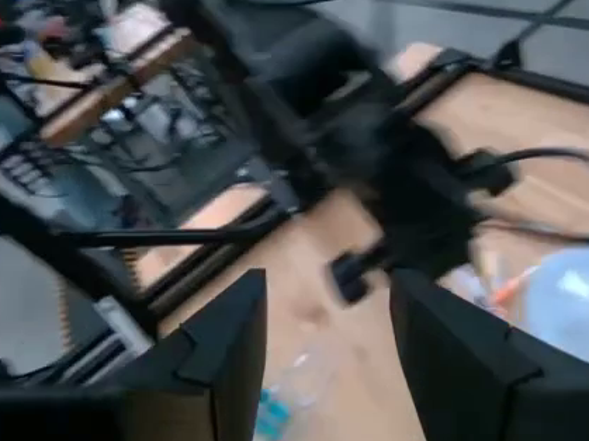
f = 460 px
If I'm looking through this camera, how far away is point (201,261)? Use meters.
About 0.797 m.

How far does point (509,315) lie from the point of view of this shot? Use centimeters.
51.4 cm from the camera.

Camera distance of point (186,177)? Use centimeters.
It's 230.2 cm away.

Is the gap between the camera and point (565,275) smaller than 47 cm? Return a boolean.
True

